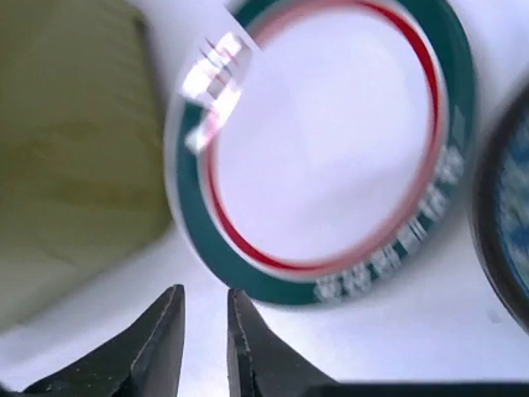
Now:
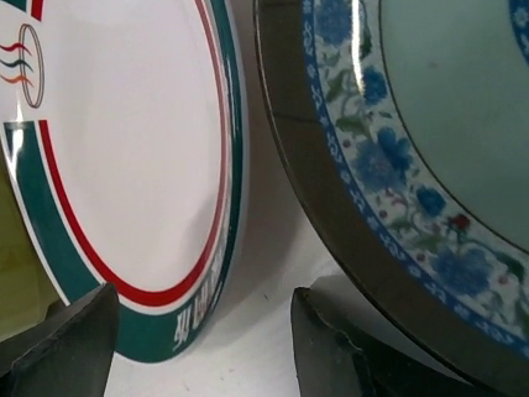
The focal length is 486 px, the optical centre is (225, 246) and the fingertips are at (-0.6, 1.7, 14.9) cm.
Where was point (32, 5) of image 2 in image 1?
[260, 35]
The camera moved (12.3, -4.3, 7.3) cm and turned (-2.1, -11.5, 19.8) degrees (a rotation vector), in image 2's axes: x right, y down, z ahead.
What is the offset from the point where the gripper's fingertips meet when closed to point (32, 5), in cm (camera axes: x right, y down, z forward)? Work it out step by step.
In image 1: (260, 35)
Lens distortion: small
With the camera's turn undone = (260, 35) rotated by (2.1, 11.5, -19.8) degrees = (279, -7)
Shift in x = 279 − 32 = 247 px
Pixels from centre = 279 − 225 = 54 px
Depth = (focal length × move right − pixels from centre × move ahead) ÷ shift = (486 × 12.3 − 54 × 7.3) ÷ 247 = (5977.8 − 394.2) ÷ 247 = 5583.6 ÷ 247 = 22.6 cm
Right of the camera ≈ -9.1 cm
Down from the camera ≈ -11.3 cm
Offset = (right, down, depth) − fingertips = (-9.1, -11.3, 22.6) − (-0.6, 1.7, 14.9) = (-8.5, -13.0, 7.7) cm
Between the fingers? no
